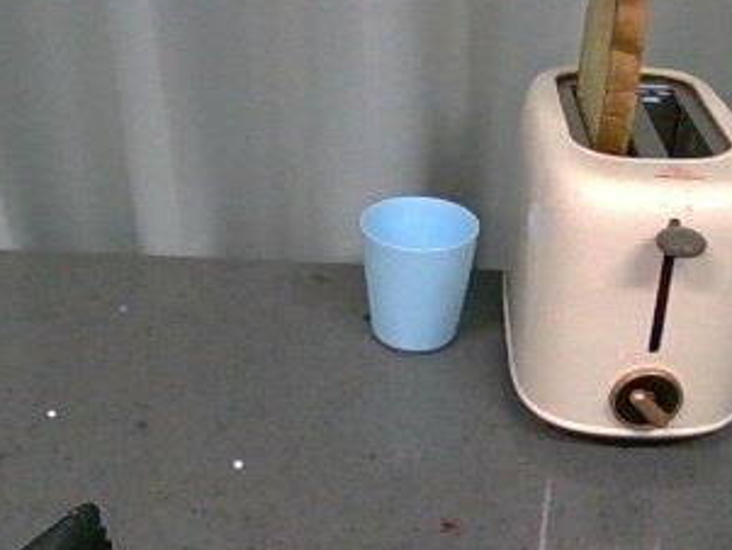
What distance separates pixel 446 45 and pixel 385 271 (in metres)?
0.18

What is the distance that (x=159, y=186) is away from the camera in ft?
2.44

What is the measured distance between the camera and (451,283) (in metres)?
0.62

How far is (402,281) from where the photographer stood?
2.030 feet

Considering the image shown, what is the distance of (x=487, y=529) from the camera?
1.628 ft

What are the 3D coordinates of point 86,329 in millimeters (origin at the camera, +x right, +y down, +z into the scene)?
(-191, 38, 677)

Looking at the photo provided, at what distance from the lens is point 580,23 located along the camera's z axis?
65.9 cm

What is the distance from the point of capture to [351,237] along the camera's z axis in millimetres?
759

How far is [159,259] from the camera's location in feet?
2.55

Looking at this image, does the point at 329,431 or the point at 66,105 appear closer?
the point at 329,431

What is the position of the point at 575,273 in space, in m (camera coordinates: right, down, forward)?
(0.110, 0.000, 0.508)

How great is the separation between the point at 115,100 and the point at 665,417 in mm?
454

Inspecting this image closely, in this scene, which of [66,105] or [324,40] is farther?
[66,105]

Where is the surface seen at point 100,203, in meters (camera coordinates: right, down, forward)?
(-0.207, -0.055, 0.781)

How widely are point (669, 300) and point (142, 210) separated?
1.403ft

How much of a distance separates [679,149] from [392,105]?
0.710 ft

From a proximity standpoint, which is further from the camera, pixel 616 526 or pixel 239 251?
pixel 239 251

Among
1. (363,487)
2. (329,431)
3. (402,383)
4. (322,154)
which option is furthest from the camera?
(322,154)

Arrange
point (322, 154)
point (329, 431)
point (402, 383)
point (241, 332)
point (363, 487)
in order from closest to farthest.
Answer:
point (363, 487) < point (329, 431) < point (402, 383) < point (241, 332) < point (322, 154)

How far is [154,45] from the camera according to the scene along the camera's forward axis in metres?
0.69

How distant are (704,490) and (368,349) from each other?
23.8cm

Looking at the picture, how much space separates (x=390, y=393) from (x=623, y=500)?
16.2 centimetres

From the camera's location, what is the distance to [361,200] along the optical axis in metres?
0.74
